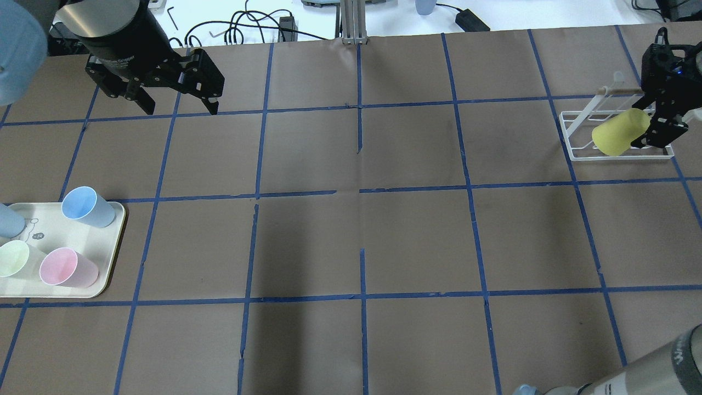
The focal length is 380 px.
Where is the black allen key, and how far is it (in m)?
(168, 9), 1.292 m
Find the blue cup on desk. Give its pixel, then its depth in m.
(423, 7), 1.183 m
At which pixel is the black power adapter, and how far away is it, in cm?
(465, 18), 116.2 cm
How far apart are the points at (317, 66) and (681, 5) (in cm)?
103.3
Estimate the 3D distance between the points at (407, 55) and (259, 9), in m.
0.55
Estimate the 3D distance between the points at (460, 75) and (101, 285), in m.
0.98
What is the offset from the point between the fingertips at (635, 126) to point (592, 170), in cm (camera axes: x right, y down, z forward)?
-1.1, 7.9, 11.7
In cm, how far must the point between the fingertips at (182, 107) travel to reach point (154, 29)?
14.7
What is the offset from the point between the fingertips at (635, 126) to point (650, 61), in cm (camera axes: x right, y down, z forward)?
-7.7, -8.0, -13.7
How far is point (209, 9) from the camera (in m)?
1.28
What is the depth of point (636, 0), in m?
1.17
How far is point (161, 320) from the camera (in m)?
0.79
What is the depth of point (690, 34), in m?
1.02
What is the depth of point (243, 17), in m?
1.22
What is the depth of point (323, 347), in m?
0.75
